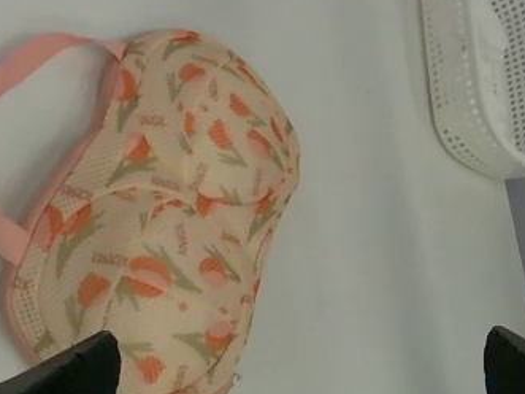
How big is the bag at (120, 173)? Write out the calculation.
Physical size ≈ 26.9 cm
Endpoints: (44, 36), (234, 377)
Size in the image = √((234 − 44)² + (377 − 36)²) = 390 px
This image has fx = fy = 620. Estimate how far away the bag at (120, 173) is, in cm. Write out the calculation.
Distance from the camera = focal length × physical size / size in the image = 620 × 26.9 / 390 = 42.8 cm
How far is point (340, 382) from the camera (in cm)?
56.3
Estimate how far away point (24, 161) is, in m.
0.399
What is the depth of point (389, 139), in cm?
69.7
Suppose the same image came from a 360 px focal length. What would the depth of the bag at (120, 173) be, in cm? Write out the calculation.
Distance from the camera = focal length × physical size / size in the image = 360 × 26.9 / 390 = 24.8 cm
